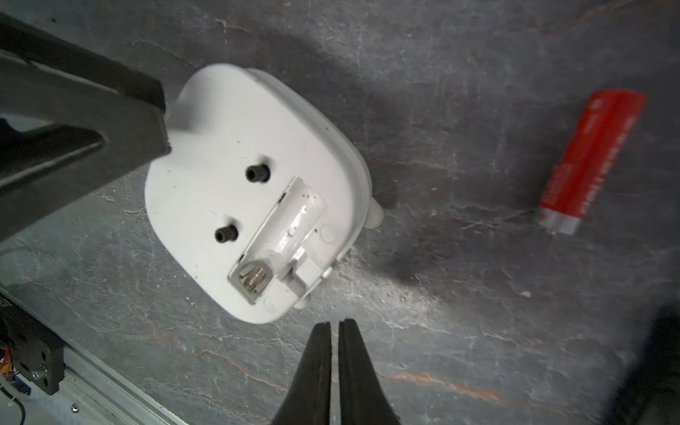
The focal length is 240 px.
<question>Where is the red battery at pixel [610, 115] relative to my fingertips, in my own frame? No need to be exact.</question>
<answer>Right 9 centimetres, up 8 centimetres, forward 2 centimetres</answer>
